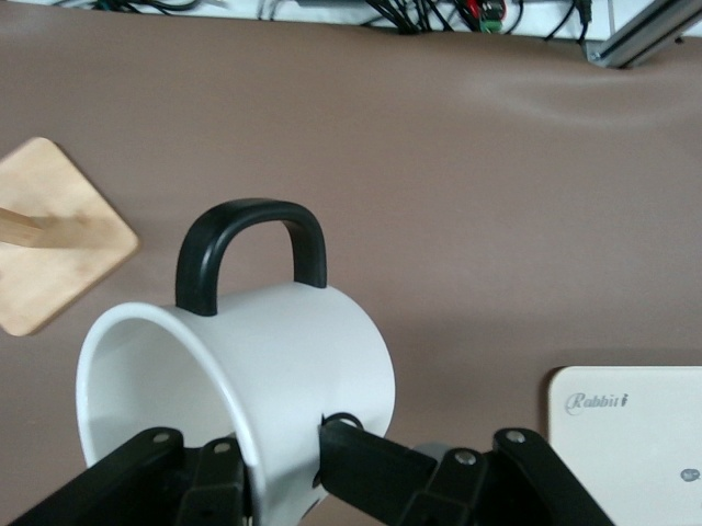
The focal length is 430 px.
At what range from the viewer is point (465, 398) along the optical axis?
20.29 inches

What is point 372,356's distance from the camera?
159 mm

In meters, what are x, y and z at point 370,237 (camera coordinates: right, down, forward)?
(0.019, -0.037, 0.517)

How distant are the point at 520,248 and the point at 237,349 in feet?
1.61

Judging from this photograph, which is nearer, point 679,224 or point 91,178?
point 91,178

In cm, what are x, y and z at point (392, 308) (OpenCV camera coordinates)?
(4.5, 4.9, 51.2)

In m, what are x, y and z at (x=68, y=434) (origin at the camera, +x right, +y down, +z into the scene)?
(-0.305, 0.178, 0.449)

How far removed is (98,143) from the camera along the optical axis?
480mm

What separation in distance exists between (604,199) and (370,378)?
547mm

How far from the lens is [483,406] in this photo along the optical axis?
0.52 metres

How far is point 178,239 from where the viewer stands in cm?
48.4

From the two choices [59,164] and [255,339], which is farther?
[59,164]

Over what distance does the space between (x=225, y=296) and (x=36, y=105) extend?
491mm

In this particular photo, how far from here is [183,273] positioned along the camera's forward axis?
5.08 inches

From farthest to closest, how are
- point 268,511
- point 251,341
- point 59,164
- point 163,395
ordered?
1. point 59,164
2. point 163,395
3. point 251,341
4. point 268,511

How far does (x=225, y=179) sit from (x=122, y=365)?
0.38 metres

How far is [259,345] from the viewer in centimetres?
12.8

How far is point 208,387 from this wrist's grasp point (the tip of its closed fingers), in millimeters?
57

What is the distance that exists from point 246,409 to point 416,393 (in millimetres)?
425

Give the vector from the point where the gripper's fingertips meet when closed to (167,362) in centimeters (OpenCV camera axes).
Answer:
(-6.4, -2.5, 0.4)

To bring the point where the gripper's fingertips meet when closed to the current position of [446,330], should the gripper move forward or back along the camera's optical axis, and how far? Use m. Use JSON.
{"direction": "forward", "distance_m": 0.356}

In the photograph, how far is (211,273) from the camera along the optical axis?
12.8 centimetres

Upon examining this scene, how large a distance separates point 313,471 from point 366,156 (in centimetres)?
45.7

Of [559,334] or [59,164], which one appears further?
[559,334]

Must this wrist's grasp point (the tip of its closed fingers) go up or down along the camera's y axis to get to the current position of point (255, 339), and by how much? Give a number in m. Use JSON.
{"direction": "up", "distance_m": 0.040}

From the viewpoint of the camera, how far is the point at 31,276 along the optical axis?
1.475ft

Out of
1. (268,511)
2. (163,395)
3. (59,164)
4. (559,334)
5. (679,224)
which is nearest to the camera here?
(268,511)
